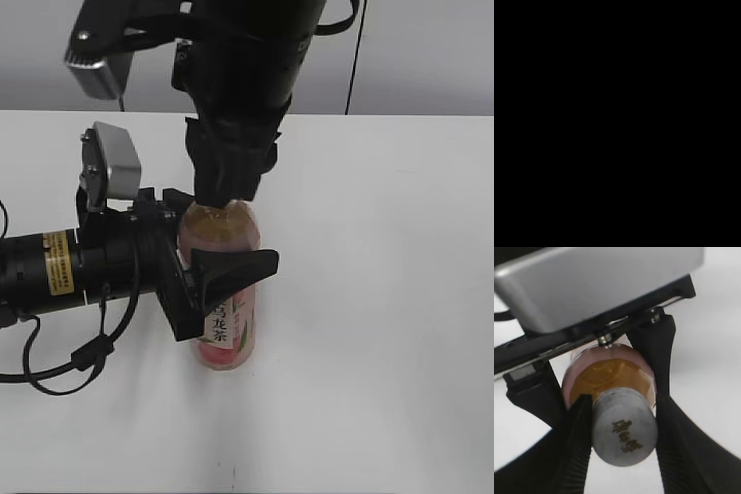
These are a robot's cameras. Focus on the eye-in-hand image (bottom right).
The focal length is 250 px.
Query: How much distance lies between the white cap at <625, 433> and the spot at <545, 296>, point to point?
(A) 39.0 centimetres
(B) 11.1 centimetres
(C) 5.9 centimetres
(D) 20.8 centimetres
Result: (C)
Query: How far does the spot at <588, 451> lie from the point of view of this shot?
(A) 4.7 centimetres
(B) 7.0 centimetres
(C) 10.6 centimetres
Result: (C)
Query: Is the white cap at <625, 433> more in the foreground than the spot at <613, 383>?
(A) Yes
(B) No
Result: (A)
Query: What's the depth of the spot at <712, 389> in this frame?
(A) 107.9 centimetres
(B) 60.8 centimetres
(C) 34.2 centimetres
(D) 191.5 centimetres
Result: (C)
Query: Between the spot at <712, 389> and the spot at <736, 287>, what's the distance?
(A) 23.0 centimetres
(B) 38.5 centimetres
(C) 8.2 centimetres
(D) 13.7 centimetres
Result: (D)
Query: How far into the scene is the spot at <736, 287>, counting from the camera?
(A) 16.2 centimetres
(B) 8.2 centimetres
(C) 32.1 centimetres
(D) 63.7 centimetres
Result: (C)
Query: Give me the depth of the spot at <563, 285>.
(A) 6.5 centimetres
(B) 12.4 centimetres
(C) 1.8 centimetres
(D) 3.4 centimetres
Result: (A)
